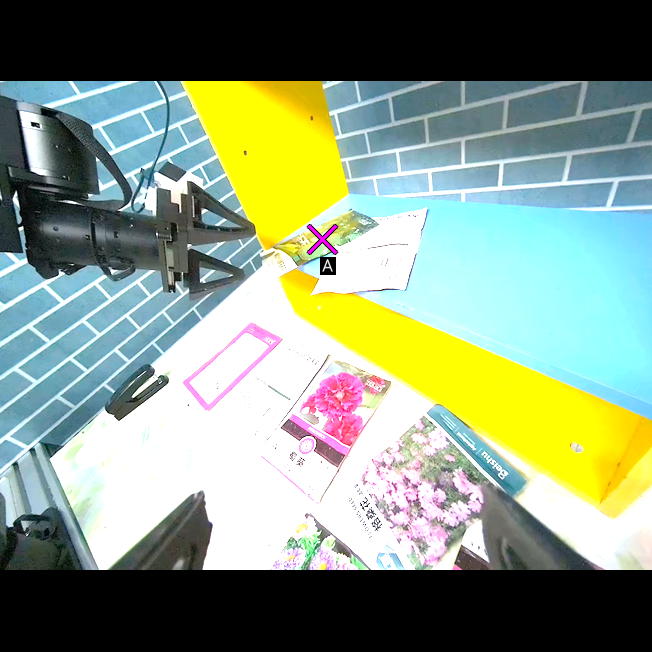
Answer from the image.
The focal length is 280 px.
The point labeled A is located 39.1 cm from the end effector's fingertips.
